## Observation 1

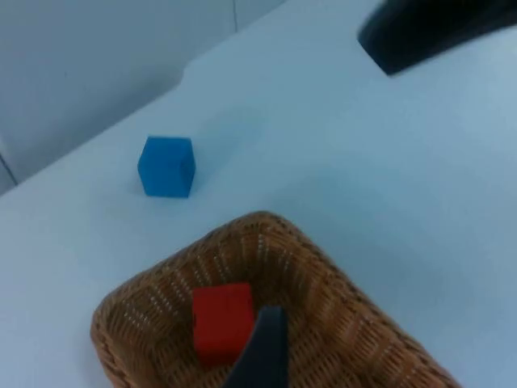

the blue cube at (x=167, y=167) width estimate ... 0.070 metres.
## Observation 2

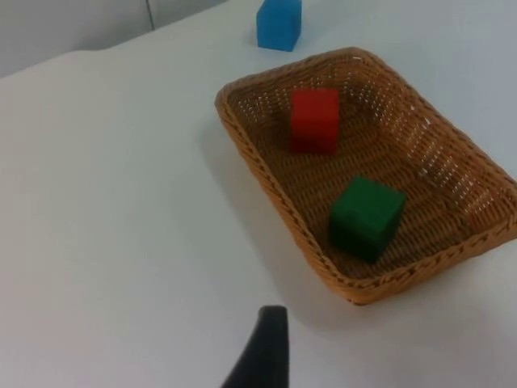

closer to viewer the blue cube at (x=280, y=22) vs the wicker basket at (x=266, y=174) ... The wicker basket.
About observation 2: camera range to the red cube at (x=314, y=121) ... 0.510 metres.
